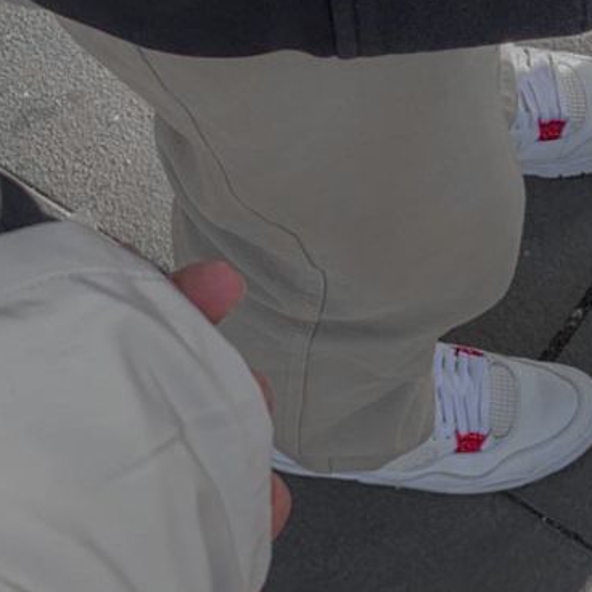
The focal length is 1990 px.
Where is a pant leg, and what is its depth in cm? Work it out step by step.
Location: (341, 219)
Endpoints: (267, 58), (430, 431)
Size in the image = √((430 − 267)² + (431 − 58)²) = 407 px
Physical size ≈ 23.9 cm
Distance = focal length × physical size ÷ size in the image = 1990 × 23.9 ÷ 407 = 116.9 cm
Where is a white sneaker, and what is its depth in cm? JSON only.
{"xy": [491, 425], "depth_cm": 153.3}
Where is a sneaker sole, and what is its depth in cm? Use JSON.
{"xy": [497, 478], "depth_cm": 154.9}
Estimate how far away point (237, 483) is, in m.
0.90
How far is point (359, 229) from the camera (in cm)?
115.0
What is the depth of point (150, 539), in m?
0.85
